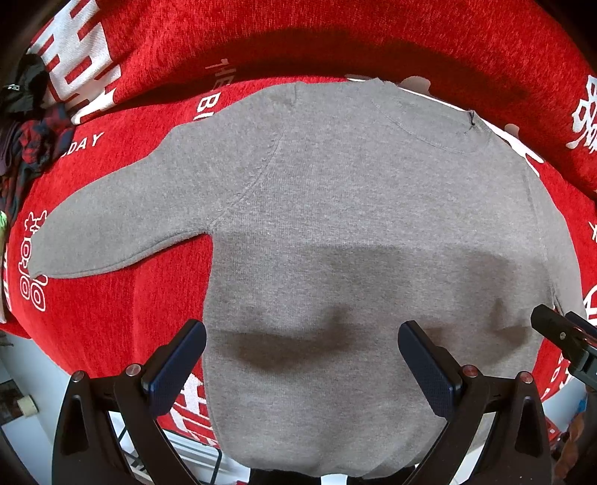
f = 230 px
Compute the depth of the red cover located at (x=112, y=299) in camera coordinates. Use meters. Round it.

Approx. 0.21 m

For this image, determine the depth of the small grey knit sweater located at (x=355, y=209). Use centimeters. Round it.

Approx. 19 cm

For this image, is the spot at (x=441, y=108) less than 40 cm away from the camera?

Yes

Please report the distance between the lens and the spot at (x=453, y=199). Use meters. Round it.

Approx. 0.19 m

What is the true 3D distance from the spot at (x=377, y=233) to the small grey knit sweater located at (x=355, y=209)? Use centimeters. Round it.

Approx. 3 cm

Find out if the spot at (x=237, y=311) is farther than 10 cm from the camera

Yes

